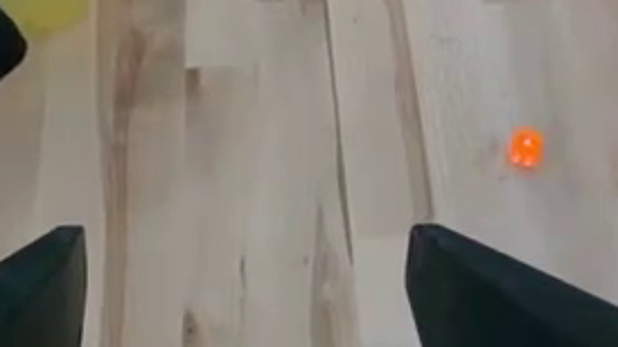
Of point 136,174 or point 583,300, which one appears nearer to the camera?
point 583,300

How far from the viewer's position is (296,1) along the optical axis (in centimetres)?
44.5

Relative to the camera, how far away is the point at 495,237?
38.3 centimetres

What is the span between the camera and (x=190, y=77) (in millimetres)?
429

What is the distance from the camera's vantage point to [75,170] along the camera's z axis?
40.9 centimetres

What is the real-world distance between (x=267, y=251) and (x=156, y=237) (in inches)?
2.37

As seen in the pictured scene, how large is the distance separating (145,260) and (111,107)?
99 mm

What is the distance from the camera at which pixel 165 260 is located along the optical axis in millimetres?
386

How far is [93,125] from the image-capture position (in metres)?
0.420

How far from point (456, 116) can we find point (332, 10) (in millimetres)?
98

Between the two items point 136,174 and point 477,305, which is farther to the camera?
point 136,174

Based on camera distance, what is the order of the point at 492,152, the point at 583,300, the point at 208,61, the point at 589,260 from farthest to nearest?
1. the point at 208,61
2. the point at 492,152
3. the point at 589,260
4. the point at 583,300

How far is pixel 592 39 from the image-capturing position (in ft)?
1.390

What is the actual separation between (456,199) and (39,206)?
227 millimetres

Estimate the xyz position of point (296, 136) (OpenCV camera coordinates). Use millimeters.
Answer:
(-8, -21, 410)

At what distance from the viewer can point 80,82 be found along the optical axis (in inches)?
16.99

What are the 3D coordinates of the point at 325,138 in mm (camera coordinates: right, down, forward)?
(8, -20, 409)

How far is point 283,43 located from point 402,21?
7.0 cm

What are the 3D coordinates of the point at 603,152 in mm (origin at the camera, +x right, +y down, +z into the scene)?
(145, -12, 398)

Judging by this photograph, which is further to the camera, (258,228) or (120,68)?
(120,68)

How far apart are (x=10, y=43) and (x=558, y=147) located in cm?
27.7

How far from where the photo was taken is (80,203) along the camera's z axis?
40.0 centimetres

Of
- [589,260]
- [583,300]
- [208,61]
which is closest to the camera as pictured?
[583,300]
